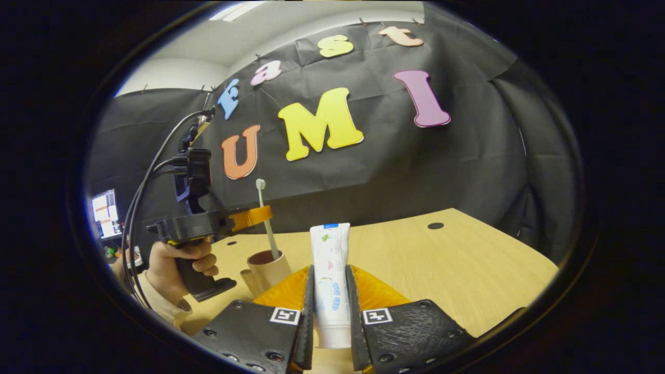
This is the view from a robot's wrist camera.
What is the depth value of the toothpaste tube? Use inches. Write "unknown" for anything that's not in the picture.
Approximately 4.3 inches
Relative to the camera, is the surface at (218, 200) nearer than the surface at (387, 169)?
No
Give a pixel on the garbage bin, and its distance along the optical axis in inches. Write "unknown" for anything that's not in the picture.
unknown
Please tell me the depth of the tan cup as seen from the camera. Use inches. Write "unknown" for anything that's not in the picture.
Approximately 9.3 inches
